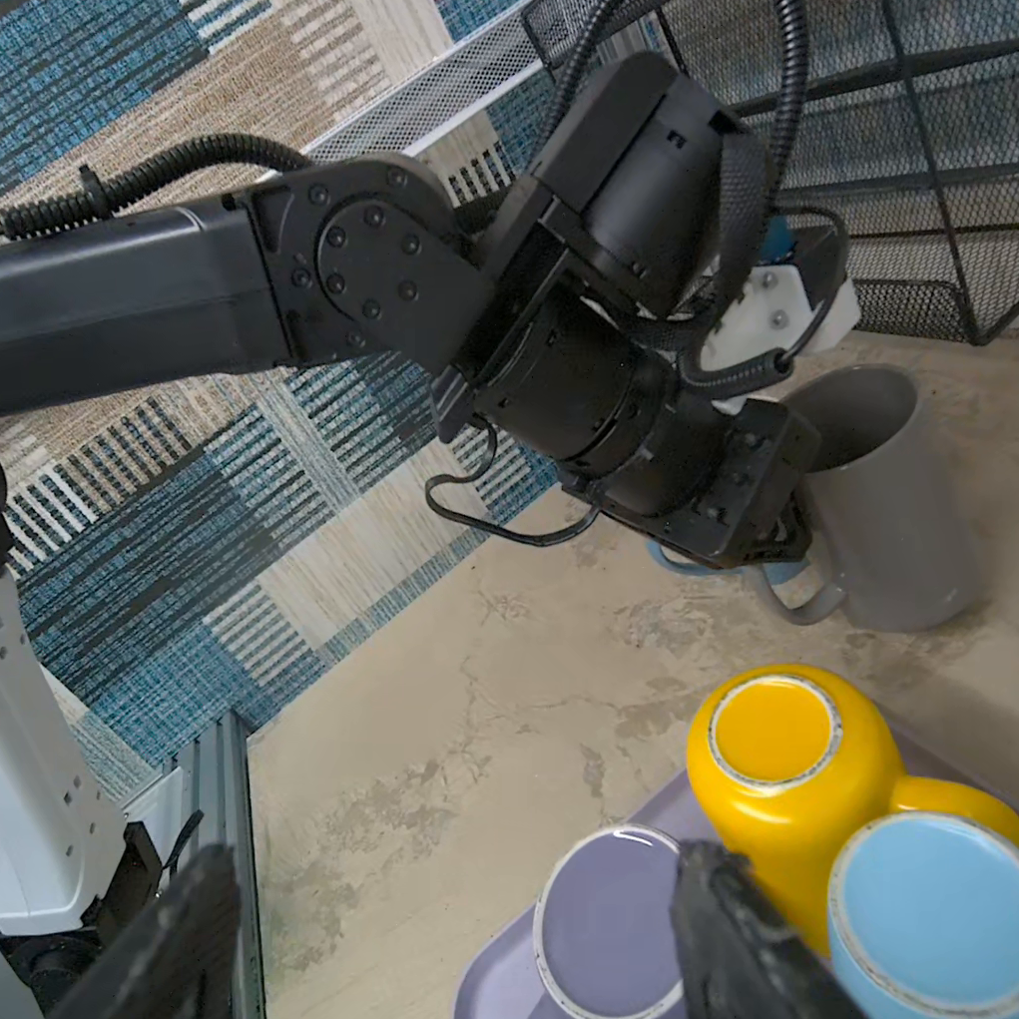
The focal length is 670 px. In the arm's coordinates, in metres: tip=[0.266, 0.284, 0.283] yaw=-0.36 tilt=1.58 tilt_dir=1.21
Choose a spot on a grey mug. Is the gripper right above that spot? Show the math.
Grey mug: at (895, 503)
Where the gripper would land: below the picture
Offset right in the picture ≈ 0.156 m
Offset up in the picture ≈ 0.223 m
Picture right, in the arm's axes = (cos(yaw), sin(yaw)) = (cos(-0.36), sin(-0.36)) = (0.936, -0.352)
Picture up, in the arm's axes = (-sin(yaw), cos(yaw)) = (0.352, 0.936)
Move = offset right × picture right + offset up × picture up = 0.156 × (0.936, -0.352) + 0.223 × (0.352, 0.936) = (0.225, 0.154) m
Target = tip + move = (0.266, 0.284) + (0.225, 0.154) = (0.491, 0.438) m
Distance to move = √(0.225² + 0.154²) = 0.273 m
Lined up (within 0.02 m)? 0.273 ≥ 0.02, so no
